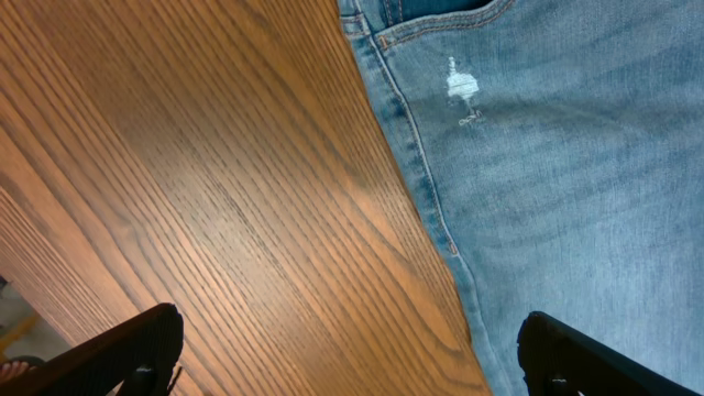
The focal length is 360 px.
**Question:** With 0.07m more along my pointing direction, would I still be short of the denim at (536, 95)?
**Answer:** yes

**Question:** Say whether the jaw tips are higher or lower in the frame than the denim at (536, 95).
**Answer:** In the frame, the jaw tips appear lower than the denim at (536, 95).

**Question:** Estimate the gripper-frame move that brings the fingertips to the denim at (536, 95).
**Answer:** Using the gripper's own axes, the move from the fingertips to the denim at (536, 95) is 11.0cm right, 3.4cm up and 14.9cm forward.

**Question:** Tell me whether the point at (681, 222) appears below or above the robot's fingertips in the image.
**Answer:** The point at (681, 222) appears above the robot's fingertips in the image.

